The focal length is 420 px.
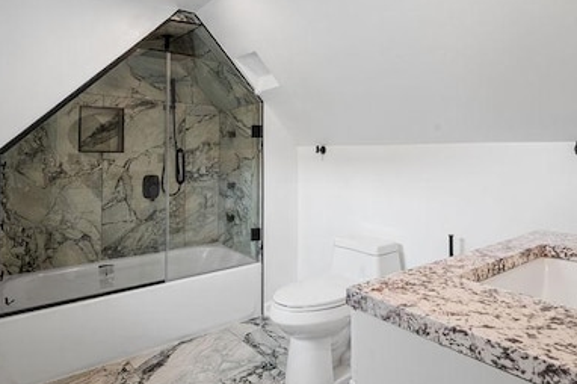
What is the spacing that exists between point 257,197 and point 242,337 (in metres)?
0.97

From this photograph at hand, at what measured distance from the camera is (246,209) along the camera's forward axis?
3296mm

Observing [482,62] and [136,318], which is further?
[136,318]

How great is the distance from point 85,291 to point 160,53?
1.58m

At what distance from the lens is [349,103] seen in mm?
2461

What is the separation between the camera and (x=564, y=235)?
1.68 m

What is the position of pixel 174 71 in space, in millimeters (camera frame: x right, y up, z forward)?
(-799, 865, 2993)

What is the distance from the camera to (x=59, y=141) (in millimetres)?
2825

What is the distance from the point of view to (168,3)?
2.61 metres

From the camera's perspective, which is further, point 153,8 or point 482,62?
point 153,8

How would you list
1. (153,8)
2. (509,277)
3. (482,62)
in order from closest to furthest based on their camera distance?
(509,277)
(482,62)
(153,8)

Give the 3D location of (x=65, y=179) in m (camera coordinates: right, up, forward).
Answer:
(-1.49, 0.11, 3.00)

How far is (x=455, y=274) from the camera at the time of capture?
3.71ft

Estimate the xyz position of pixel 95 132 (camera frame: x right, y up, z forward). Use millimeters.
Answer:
(-1318, 429, 3010)

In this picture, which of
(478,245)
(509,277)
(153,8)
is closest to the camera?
(509,277)

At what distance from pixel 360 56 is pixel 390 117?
444mm

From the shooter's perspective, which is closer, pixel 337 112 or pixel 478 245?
pixel 478 245

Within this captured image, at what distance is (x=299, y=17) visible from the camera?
2.10 meters

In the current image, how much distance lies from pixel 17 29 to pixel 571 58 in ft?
8.77

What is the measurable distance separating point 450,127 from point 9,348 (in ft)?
8.46

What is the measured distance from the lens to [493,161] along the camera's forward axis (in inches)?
80.5

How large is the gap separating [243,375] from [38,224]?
1.62 m

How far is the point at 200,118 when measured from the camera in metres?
3.22
